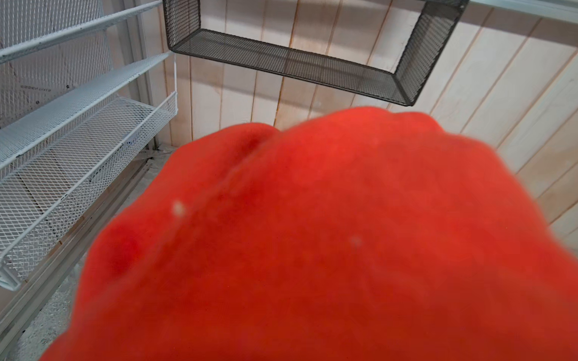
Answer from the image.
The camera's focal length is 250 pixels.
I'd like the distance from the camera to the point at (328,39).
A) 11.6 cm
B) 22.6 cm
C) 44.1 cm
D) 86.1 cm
C
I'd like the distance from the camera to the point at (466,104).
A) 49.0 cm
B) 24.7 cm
A
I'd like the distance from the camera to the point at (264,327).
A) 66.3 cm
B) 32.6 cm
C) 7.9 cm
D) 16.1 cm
C
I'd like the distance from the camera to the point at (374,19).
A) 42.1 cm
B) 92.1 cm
A
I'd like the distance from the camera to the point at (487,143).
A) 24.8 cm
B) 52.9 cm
B
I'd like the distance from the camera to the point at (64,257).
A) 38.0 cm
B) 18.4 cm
A
